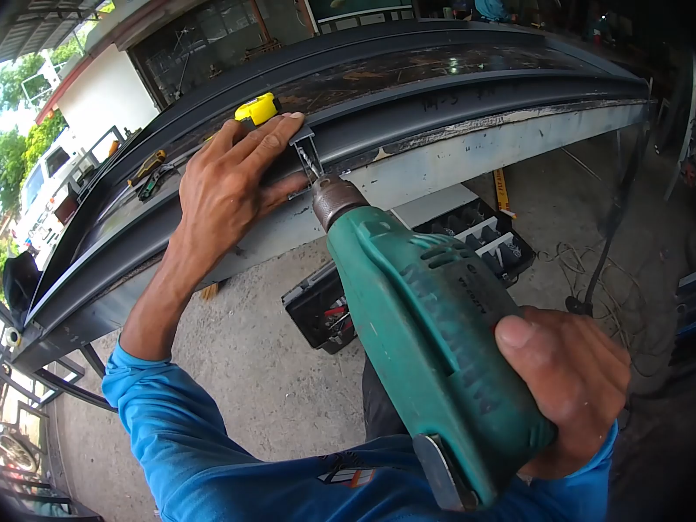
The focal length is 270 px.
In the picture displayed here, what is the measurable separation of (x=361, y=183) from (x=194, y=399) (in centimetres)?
32.3

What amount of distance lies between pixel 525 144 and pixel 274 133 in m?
0.343

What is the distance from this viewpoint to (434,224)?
105.7 centimetres

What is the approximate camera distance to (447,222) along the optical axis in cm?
108.3

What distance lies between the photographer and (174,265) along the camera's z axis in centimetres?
20.6

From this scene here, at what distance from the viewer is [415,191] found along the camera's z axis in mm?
308

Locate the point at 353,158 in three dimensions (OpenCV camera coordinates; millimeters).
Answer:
(6, -100, 248)

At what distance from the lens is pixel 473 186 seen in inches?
49.59

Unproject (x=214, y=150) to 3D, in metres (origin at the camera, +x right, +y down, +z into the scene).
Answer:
(-0.104, -0.086, 0.177)

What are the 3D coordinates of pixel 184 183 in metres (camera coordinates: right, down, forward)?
(-0.139, -0.066, 0.190)

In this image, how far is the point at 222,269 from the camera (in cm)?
30.2

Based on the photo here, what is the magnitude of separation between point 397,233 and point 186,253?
0.182 m

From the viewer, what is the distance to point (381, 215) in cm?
12.9

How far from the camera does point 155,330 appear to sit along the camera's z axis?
222 mm

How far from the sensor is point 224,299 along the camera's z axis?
3.952 ft
